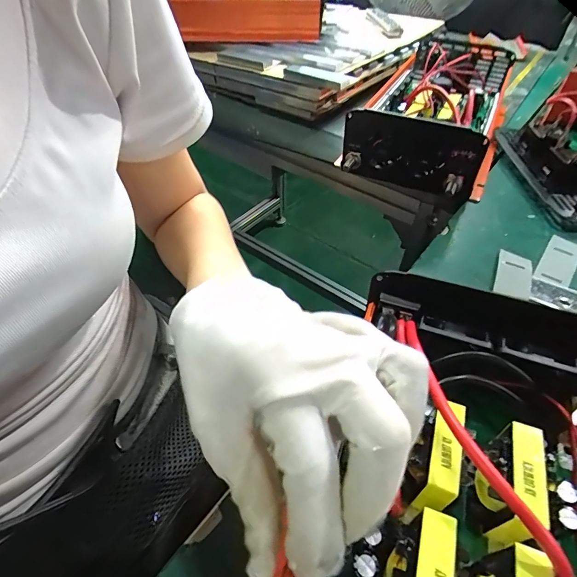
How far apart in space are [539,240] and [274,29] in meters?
0.523

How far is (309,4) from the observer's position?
0.537 m

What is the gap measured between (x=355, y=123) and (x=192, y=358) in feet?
0.960

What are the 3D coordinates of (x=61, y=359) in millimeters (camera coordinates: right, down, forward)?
(-149, 46, 241)

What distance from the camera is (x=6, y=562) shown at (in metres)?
0.247

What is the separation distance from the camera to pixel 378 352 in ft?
0.431

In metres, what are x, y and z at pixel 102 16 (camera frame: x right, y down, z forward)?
(-0.083, -0.122, 0.164)

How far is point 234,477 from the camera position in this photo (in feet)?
0.457

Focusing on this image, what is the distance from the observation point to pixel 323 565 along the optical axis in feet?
0.400

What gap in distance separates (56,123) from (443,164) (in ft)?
0.995

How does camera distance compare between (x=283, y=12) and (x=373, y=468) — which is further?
(x=283, y=12)

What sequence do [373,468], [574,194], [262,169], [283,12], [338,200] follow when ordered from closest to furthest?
[373,468] → [574,194] → [283,12] → [262,169] → [338,200]

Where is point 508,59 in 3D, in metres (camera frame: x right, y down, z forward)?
(0.272, -0.283, 0.456)

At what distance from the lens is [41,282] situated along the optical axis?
0.164m

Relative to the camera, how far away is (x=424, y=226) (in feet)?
1.382

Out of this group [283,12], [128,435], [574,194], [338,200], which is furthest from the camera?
[338,200]

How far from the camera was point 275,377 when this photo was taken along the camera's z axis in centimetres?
12.1

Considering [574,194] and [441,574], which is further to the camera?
[574,194]

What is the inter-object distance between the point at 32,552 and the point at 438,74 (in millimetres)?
616

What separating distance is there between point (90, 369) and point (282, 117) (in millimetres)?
389

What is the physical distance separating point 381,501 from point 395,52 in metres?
0.605

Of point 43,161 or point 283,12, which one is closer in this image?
point 43,161

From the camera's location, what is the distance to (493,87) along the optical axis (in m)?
0.475
